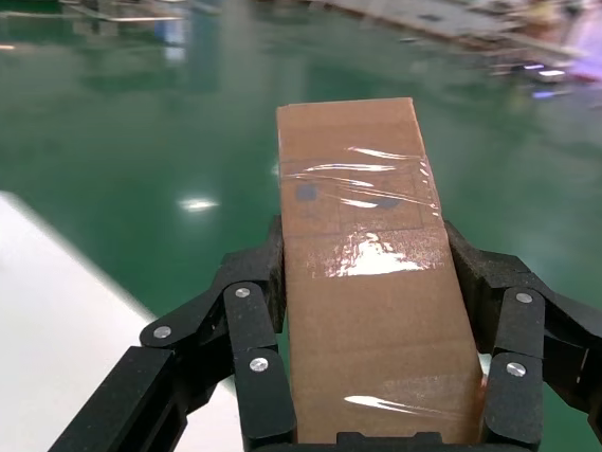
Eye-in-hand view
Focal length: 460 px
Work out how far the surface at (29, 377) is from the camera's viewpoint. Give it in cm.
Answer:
The depth is 67.5 cm.
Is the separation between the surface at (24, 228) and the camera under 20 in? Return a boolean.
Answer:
False
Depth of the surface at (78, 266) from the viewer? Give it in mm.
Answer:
I'd estimate 860 mm.
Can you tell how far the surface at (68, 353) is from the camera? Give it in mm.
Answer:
Maybe 714 mm.
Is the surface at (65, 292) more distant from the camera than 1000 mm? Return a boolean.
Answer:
False
